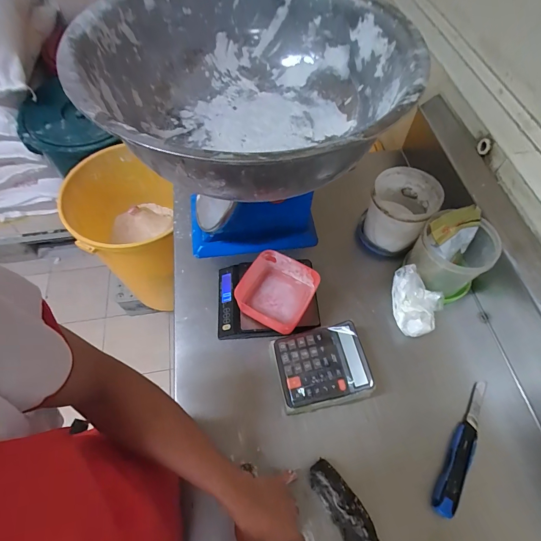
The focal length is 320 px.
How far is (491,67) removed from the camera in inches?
28.73

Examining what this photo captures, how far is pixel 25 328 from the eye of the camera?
0.246 meters

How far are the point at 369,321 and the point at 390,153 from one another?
577mm

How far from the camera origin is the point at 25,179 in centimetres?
147.4

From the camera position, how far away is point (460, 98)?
29.99 inches

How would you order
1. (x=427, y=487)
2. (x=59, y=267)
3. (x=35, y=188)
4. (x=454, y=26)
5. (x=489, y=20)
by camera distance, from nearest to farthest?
(x=427, y=487) < (x=489, y=20) < (x=454, y=26) < (x=35, y=188) < (x=59, y=267)

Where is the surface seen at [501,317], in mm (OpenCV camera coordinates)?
(474, 98, 650)

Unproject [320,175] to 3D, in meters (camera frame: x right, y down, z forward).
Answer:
(0.060, -0.113, 0.388)

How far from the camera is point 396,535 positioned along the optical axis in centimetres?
47.2

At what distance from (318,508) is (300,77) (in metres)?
0.722

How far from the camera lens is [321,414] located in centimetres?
56.2

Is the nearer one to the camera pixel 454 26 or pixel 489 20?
pixel 489 20

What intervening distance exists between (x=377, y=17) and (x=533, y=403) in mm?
696

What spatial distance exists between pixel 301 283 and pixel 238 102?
1.133 ft

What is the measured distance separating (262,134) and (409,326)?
17.24 inches

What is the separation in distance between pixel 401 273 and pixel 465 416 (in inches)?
11.10

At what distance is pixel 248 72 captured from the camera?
1.978ft

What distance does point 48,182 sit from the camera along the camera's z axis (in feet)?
4.899

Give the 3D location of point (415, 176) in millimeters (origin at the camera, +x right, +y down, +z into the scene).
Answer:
(311, -200, 693)

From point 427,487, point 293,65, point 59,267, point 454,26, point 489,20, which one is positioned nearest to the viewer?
point 427,487

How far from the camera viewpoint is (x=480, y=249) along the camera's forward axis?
638 millimetres

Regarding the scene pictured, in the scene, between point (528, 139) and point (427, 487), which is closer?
point (427, 487)
